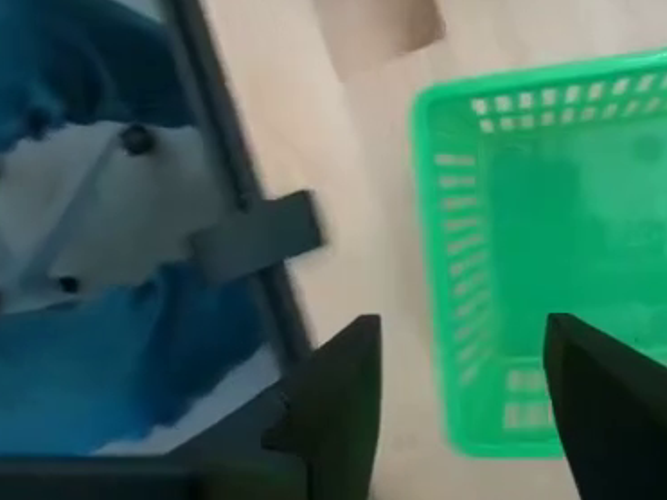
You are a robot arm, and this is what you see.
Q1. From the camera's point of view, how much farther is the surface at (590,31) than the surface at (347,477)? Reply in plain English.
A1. Looks like 130 mm.

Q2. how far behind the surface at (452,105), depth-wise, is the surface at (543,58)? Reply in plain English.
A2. The surface at (543,58) is farther by 40 mm.

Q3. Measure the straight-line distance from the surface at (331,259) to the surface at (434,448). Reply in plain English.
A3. About 89 mm.

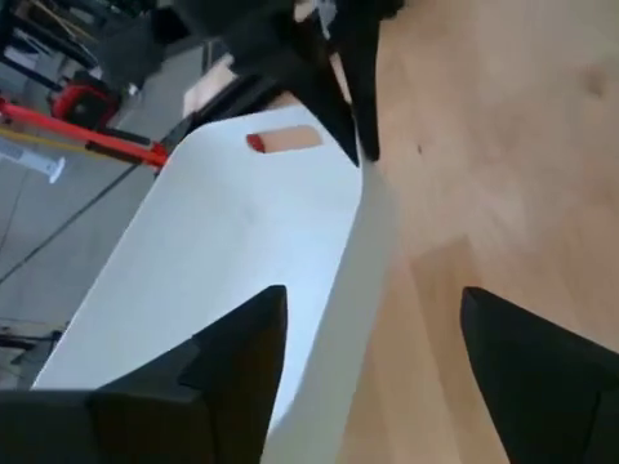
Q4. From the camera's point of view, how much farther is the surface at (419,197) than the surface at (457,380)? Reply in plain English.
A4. Looks like 69 mm.

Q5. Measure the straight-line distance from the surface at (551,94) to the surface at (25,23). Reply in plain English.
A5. About 4063 mm.

